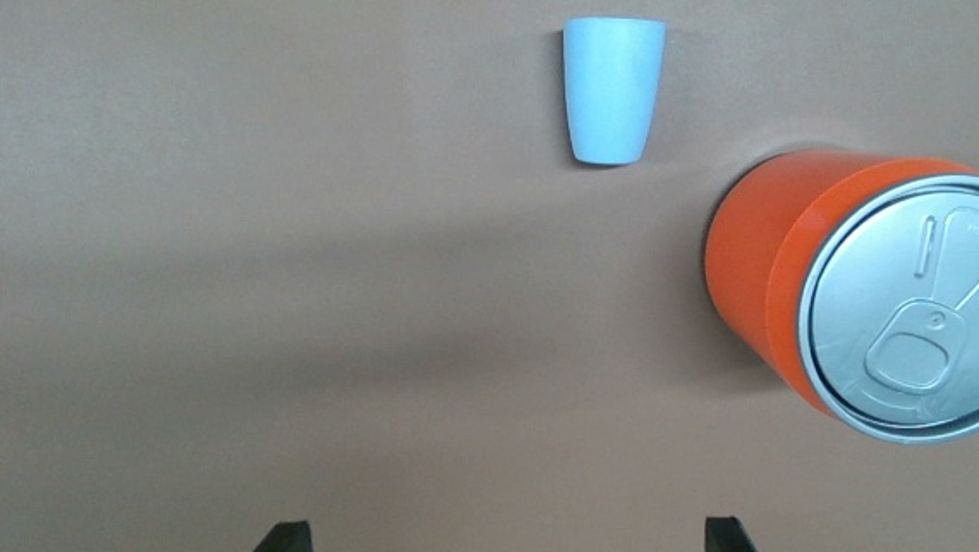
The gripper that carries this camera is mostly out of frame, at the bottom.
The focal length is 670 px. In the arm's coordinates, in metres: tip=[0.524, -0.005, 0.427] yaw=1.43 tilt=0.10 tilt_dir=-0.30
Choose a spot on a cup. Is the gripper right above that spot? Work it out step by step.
Cup: pixel (612, 52)
Spot straight below the gripper: (544, 248)
Gap right in the image ≈ 0.053 m
Gap up in the image ≈ 0.155 m
Image right, in the arm's axes = (cos(yaw), sin(yaw)) = (cos(1.43), sin(1.43)) = (0.140, 0.990)
Image up, in the arm's axes = (-sin(yaw), cos(yaw)) = (-0.990, 0.140)
Move = gap right × image right + gap up × image up = 0.053 × (0.140, 0.990) + 0.155 × (-0.990, 0.140) = (-0.146, 0.074) m
New position = tip + move = (0.524, -0.005) + (-0.146, 0.074) = (0.378, 0.069) m
Distance to move = √((-0.146)² + 0.074²) = 0.164 m
Lined up (within 0.02 m)? 0.164 ≥ 0.02, so no
